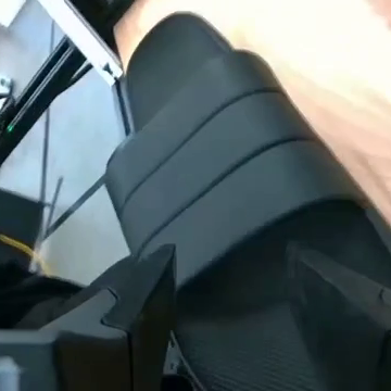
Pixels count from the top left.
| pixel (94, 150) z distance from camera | 208 centimeters |
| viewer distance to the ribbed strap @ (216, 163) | 14 centimeters |
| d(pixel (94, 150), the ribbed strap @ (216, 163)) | 205 centimeters |
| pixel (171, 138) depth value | 15 centimeters |
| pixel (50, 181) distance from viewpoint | 235 centimeters |
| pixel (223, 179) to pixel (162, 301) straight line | 6 centimeters |
